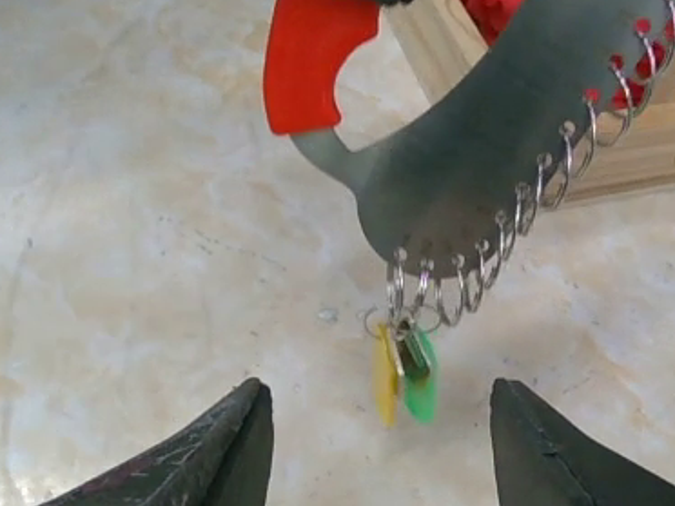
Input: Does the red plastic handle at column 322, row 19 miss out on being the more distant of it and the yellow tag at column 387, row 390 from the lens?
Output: yes
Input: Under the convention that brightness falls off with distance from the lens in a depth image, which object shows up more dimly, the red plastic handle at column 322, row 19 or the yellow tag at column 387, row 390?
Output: the yellow tag
